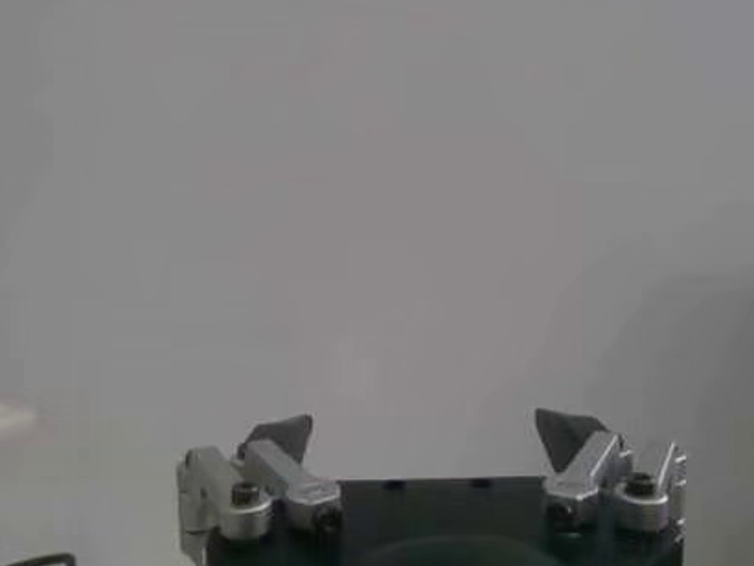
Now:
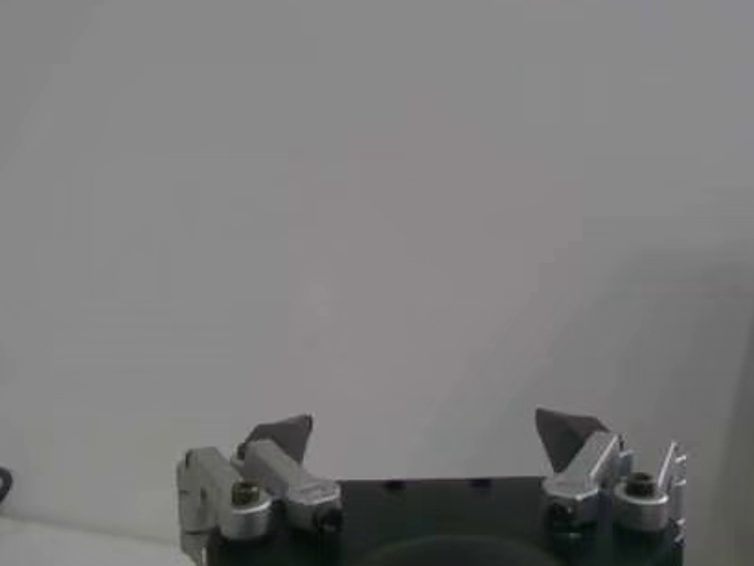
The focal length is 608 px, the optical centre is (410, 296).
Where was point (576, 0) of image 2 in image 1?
[580, 45]
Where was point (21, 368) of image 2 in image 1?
[76, 452]
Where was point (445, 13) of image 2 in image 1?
[453, 72]
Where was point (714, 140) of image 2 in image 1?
[732, 166]
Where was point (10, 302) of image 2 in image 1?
[62, 390]
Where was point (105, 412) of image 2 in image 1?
[157, 488]
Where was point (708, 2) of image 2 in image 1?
[713, 31]
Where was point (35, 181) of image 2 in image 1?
[78, 272]
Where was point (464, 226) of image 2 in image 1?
[488, 277]
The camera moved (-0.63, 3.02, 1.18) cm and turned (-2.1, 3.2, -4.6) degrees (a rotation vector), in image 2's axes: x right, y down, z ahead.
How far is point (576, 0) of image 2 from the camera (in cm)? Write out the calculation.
Same point in image 1: (580, 45)
Lens distortion: small
Corrected for the turn = (580, 45) rotated by (2.1, -3.2, 4.6) degrees = (567, 36)
Disparity in y = 36 − 0 = 36 px
Pixels from centre = 36 − 296 = -260 px
Depth = (focal length × move down − pixels from centre × move ahead) / disparity = (608 × 3.02 − (-260) × 1.18) / 36 = (1836.16 − (-306.8)) / 36 = 2142.96 / 36 = 59.5 cm
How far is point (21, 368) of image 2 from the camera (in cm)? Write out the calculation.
Same point in image 1: (76, 452)
Lens distortion: small
Corrected for the turn = (76, 452) rotated by (2.1, -3.2, 4.6) degrees = (22, 404)
Disparity in y = 404 − 368 = 36 px
Pixels from centre = 404 − 296 = 108 px
Depth = (focal length × move down − pixels from centre × move ahead) / disparity = (608 × 3.02 − 108 × 1.18) / 36 = (1836.16 − 127.44) / 36 = 1708.72 / 36 = 47.5 cm
